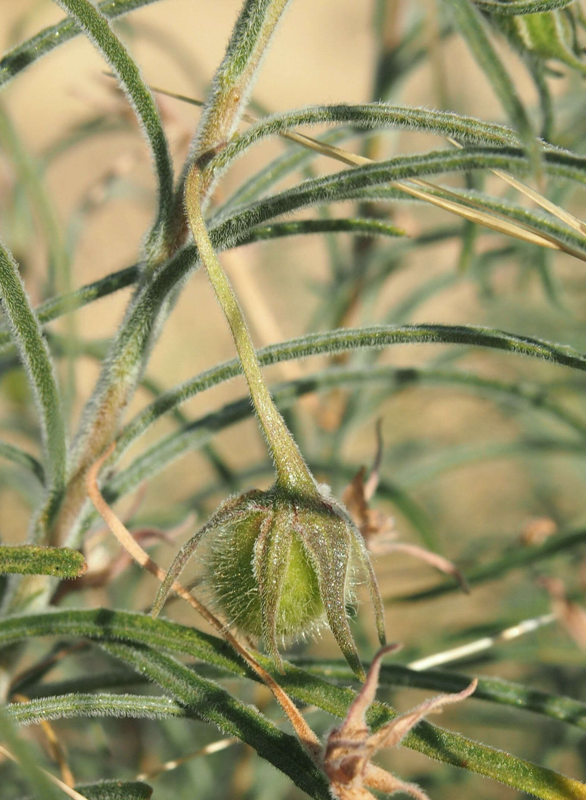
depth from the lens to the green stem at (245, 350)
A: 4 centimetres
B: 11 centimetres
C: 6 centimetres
C
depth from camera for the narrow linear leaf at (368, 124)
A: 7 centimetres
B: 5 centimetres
A
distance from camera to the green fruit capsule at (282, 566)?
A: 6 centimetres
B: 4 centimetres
A
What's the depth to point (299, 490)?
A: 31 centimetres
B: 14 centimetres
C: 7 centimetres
C
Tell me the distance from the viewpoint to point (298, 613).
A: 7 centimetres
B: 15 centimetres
A
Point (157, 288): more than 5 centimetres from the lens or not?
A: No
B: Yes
B
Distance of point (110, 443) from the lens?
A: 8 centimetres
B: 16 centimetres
A
